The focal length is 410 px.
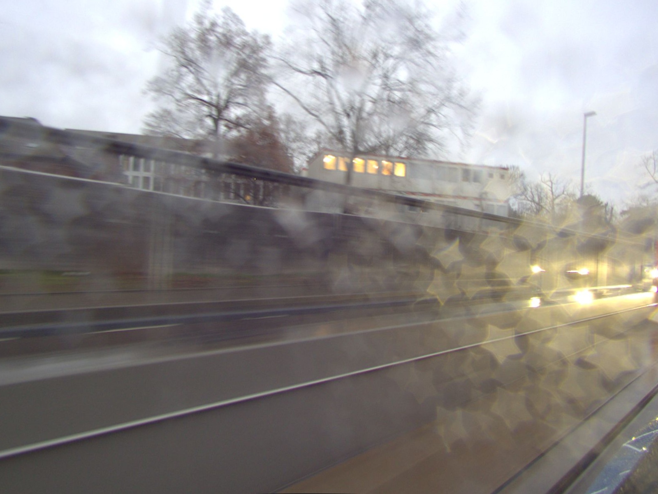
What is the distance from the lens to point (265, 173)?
3687 cm

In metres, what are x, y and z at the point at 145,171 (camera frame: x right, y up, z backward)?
(-32.93, 12.98, -71.48)

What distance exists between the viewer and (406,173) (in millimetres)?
34184

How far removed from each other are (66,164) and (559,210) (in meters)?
53.1

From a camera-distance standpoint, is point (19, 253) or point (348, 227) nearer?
point (19, 253)

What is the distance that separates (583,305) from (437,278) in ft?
34.4

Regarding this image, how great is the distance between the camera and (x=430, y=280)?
51.8 ft

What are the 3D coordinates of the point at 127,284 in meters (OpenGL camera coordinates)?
(-4.38, -0.78, -8.67)

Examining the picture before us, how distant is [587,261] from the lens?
685cm

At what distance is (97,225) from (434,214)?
29250 mm

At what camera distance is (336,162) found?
32548mm

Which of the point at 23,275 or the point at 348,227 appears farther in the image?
the point at 348,227

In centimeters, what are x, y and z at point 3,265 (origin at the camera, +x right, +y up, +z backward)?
(-679, -37, -821)

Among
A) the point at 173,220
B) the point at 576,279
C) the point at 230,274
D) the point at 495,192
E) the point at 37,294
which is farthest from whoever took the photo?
the point at 495,192

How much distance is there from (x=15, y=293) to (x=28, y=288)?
35 cm

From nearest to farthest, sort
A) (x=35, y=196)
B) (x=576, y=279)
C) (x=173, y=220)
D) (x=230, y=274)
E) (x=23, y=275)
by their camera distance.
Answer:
(x=576, y=279)
(x=23, y=275)
(x=35, y=196)
(x=173, y=220)
(x=230, y=274)

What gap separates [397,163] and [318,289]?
27337 mm

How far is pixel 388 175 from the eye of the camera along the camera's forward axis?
33.7 metres

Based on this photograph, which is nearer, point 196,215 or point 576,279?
point 576,279

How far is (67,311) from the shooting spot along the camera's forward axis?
20.3 ft

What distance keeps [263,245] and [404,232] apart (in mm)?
7026

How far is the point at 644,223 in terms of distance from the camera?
6531cm

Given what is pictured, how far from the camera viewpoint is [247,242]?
39.9ft
